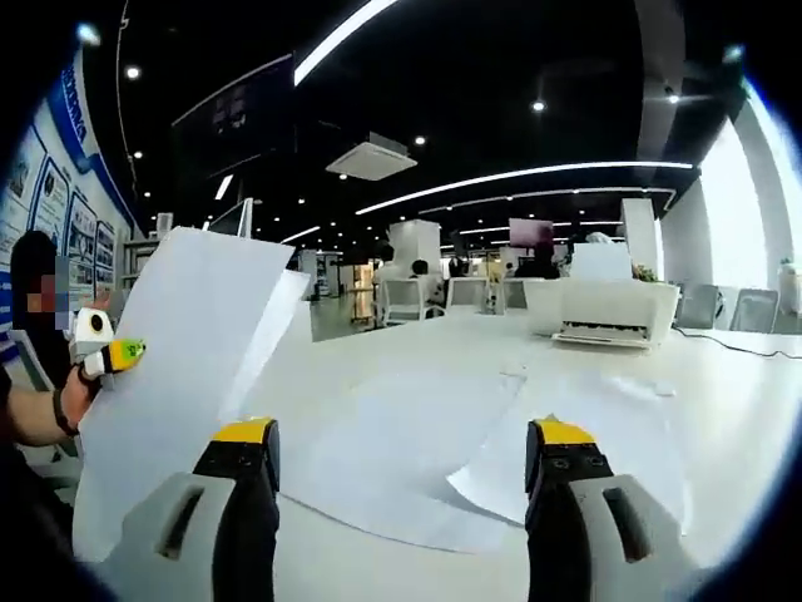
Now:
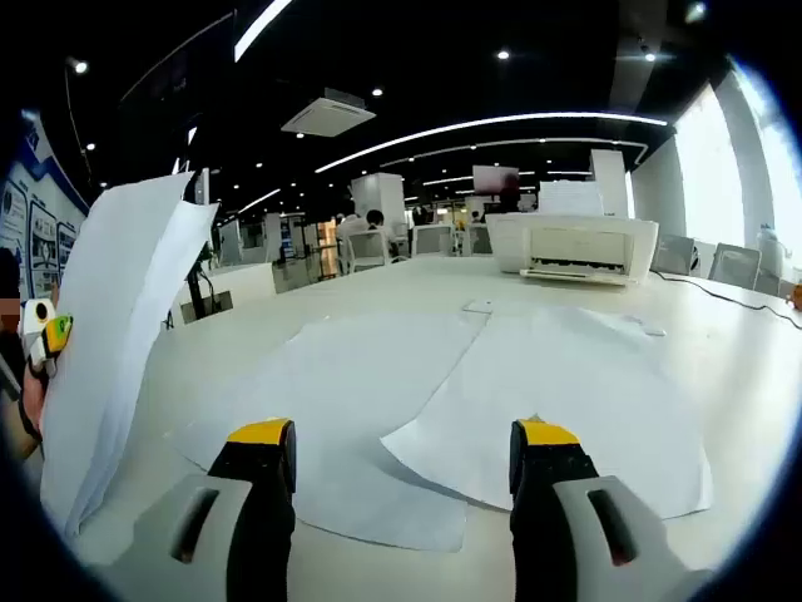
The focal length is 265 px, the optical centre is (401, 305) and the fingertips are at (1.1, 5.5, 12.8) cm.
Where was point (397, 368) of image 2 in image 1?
[449, 423]
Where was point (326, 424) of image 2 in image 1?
[392, 463]
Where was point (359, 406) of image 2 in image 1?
[419, 452]
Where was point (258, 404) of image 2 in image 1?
[328, 446]
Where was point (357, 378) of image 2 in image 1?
[415, 429]
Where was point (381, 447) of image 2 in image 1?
[446, 483]
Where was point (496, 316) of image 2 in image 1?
[531, 380]
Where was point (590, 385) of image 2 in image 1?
[605, 443]
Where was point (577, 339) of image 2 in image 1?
[601, 402]
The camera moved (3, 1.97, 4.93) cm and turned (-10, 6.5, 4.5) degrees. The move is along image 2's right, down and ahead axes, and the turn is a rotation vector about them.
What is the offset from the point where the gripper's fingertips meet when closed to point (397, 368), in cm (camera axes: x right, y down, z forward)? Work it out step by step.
Match in image 1: (449, 423)
Lens distortion: too large to triangulate
Estimated depth: about 22.5 cm
Right of the camera: about -0.3 cm
Down from the camera: about 5.5 cm
From the fingertips = (right, down, depth) - fingertips = (-0.3, 5.5, 22.5) - (1.1, 5.5, 12.8) = (-1.4, 0.0, 9.7) cm
Between the fingers? no
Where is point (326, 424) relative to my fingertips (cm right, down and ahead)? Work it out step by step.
Match in image 1: (392, 463)
Lens distortion: too large to triangulate
Estimated depth: about 15.6 cm
Right of the camera: about -4.9 cm
Down from the camera: about 7.8 cm
From the fingertips = (right, down, depth) - fingertips = (-4.9, 7.8, 15.6) - (1.1, 5.5, 12.8) = (-6.0, 2.3, 2.8) cm
Between the fingers? no
